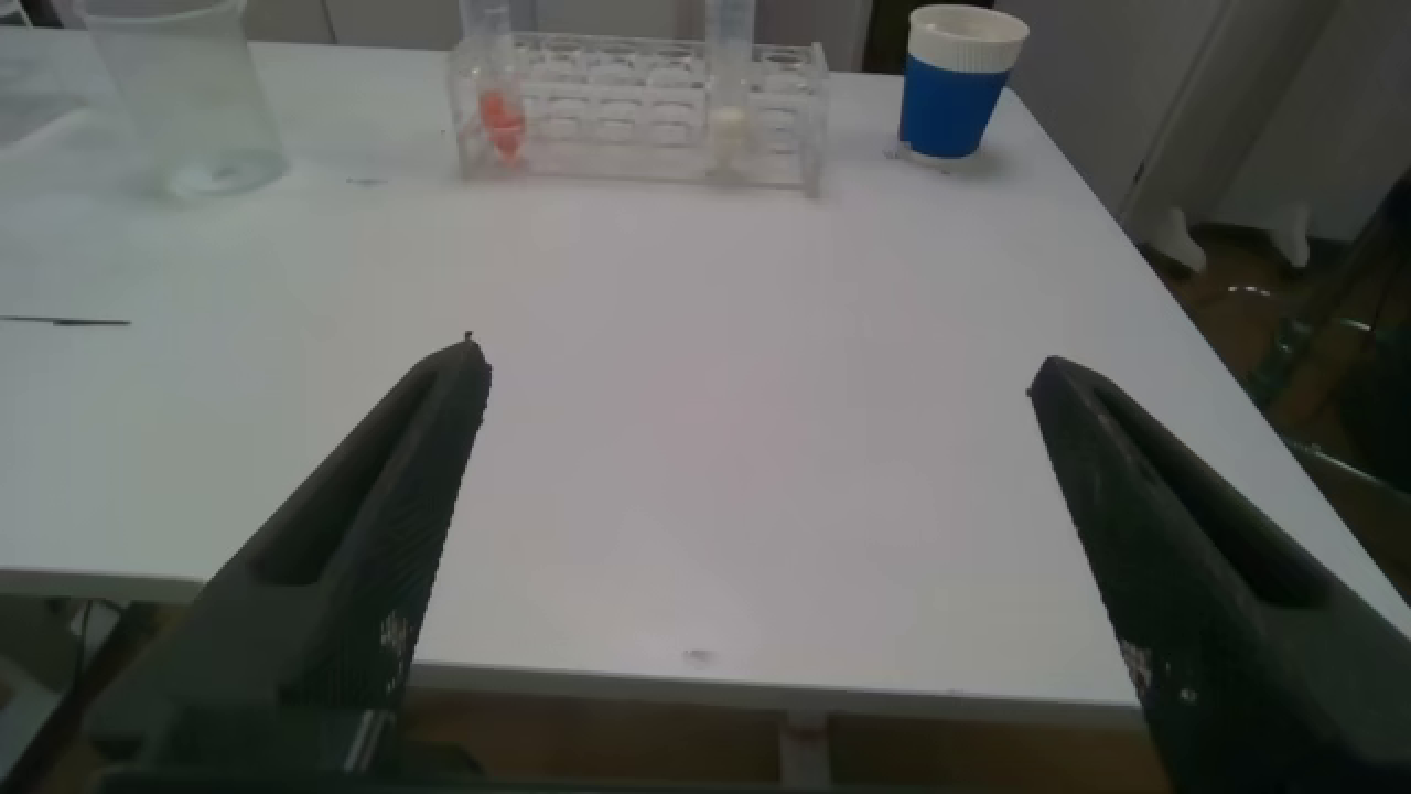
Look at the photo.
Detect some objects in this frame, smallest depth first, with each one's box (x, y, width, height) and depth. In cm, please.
- clear plastic beaker: [75, 0, 212, 196]; 40.1 cm
- clear plastic test tube: [706, 0, 50, 168]; 43.2 cm
- clear plastic test tube: [461, 0, 66, 163]; 45.0 cm
- blue paper cup: [900, 7, 130, 156]; 45.8 cm
- clear test tube rack: [448, 31, 381, 165]; 46.6 cm

